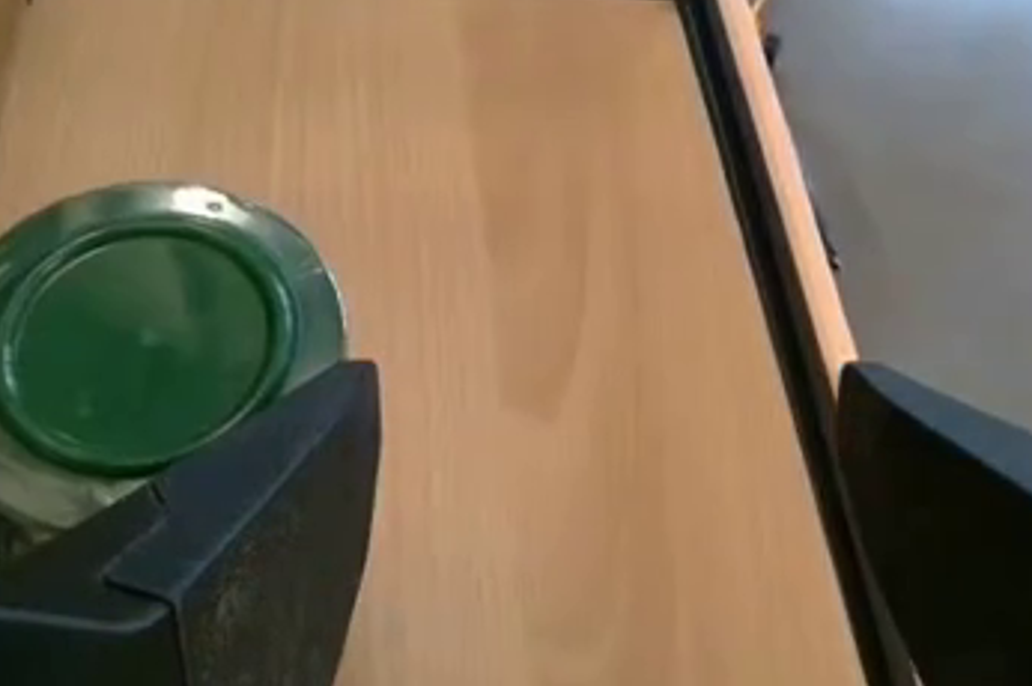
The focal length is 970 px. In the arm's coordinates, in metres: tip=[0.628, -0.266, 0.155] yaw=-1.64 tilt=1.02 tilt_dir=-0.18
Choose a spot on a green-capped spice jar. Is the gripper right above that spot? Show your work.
Green-capped spice jar: at (141, 311)
Where the gripper would land: (472, 646)
Gap right in the image ≈ -0.054 m
Gap up in the image ≈ 0.007 m
Image right, in the arm's axes = (cos(yaw), sin(yaw)) = (cos(-1.64), sin(-1.64)) = (-0.069, -0.998)
Image up, in the arm's axes = (-sin(yaw), cos(yaw)) = (0.998, -0.069)
Move = gap right × image right + gap up × image up = -0.054 × (-0.069, -0.998) + 0.007 × (0.998, -0.069) = (0.011, 0.053) m
New position = tip + move = (0.628, -0.266) + (0.011, 0.053) = (0.639, -0.213) m
Length of the move = √(0.011² + 0.053²) = 0.054 m
Lined up (within 0.02 m)? 0.054 ≥ 0.02, so no
